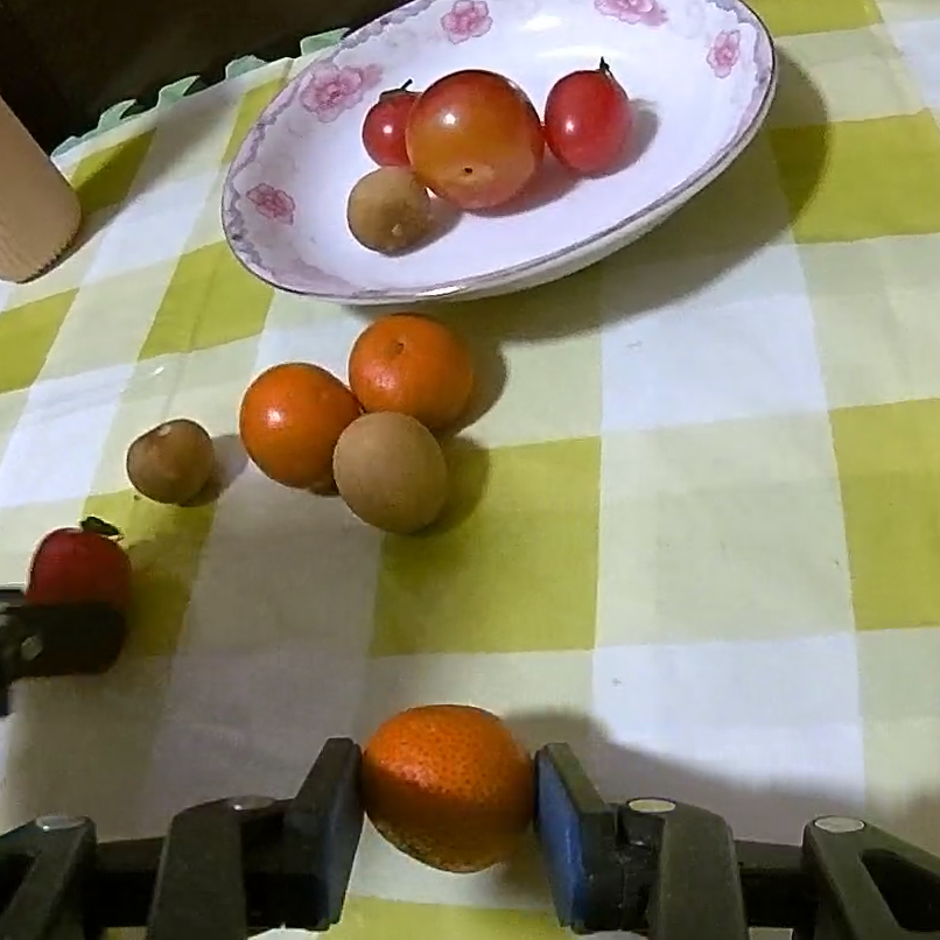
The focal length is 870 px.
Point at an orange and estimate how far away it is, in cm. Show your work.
Pixel: (448, 797)
Endpoints: (447, 705), (447, 871)
Size in pixels = 871 - 705 = 166 px
True size ~ 2.7 cm
Depth = focal length * true size / size in pixels = 870 * 2.7 / 166 = 14.2 cm
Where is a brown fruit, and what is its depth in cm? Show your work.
Pixel: (390, 470)
Endpoints: (391, 413), (391, 532)
Size in pixels = 532 - 413 = 119 px
True size ~ 2.8 cm
Depth = focal length * true size / size in pixels = 870 * 2.8 / 119 = 20.5 cm
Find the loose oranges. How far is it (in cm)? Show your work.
Pixel: (302, 426)
Endpoints: (274, 479), (317, 365)
Size in pixels = sqrt((317 - 274)**2 + (479 - 365)**2) = 122 px
True size ~ 3.1 cm
Depth = focal length * true size / size in pixels = 870 * 3.1 / 122 = 22.1 cm
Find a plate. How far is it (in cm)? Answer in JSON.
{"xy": [670, 21], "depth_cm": 24.8}
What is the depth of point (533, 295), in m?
0.236
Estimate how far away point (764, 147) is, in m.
0.232
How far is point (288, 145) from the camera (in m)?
0.282
